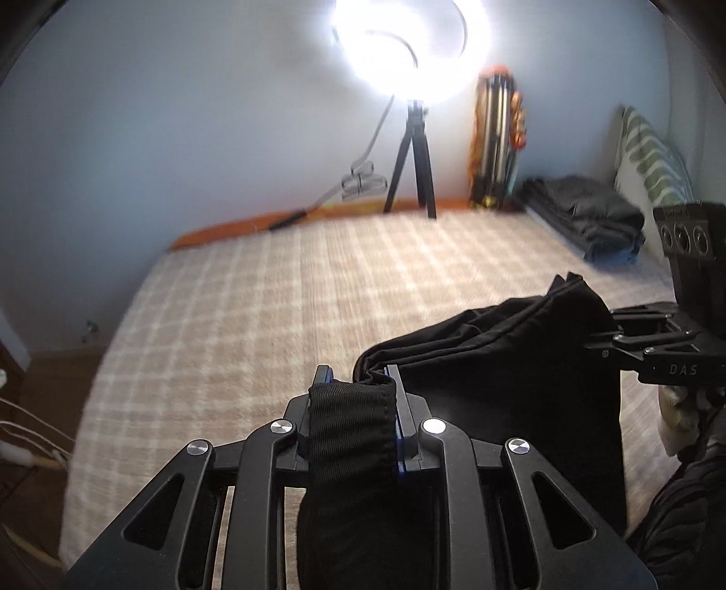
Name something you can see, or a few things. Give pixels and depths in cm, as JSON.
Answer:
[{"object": "bed", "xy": [272, 290], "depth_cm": 30.8}, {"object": "black pants", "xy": [521, 354], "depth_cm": 12.2}]

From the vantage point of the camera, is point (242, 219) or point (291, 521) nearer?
point (291, 521)

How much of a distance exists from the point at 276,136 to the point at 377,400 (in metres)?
0.471

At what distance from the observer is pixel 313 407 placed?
8.2 centimetres

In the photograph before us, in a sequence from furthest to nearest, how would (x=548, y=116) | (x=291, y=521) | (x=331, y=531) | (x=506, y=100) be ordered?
(x=548, y=116), (x=506, y=100), (x=291, y=521), (x=331, y=531)

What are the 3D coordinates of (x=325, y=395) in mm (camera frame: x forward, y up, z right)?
(86, -31, -10)

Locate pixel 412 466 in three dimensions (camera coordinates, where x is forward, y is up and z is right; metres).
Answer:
(0.064, -0.044, 0.015)

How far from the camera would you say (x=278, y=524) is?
0.043 meters

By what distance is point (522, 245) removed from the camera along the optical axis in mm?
385

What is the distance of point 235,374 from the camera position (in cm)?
22.3

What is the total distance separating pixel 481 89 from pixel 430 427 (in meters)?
0.596

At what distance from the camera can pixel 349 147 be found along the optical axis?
0.435 m

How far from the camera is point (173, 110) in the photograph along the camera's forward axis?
319mm

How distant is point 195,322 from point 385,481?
0.923 feet

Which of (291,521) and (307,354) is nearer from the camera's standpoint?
(291,521)

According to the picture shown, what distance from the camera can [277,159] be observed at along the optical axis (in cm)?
43.0

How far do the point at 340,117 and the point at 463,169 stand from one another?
28.2 centimetres

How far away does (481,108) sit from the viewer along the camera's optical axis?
0.411 meters
